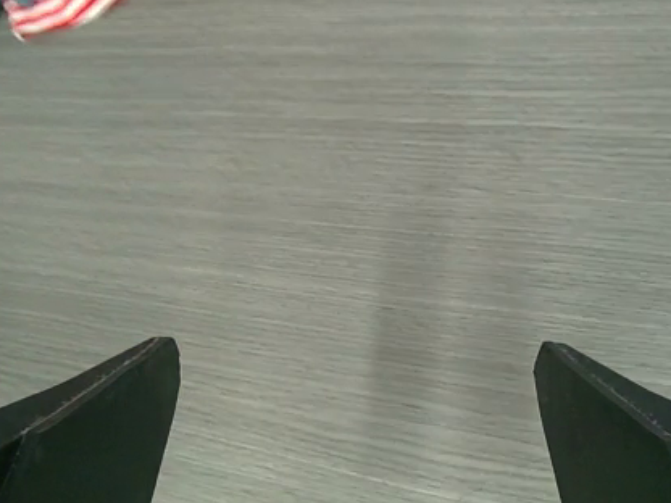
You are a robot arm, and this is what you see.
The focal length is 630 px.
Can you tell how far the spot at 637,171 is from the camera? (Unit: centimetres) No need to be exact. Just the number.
26

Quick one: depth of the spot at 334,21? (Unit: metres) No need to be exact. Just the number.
0.32

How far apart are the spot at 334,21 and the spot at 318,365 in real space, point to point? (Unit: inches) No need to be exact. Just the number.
7

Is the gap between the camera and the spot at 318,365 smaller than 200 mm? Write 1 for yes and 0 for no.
0

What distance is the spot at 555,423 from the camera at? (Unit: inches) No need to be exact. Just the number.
5

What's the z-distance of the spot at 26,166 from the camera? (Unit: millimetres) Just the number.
375

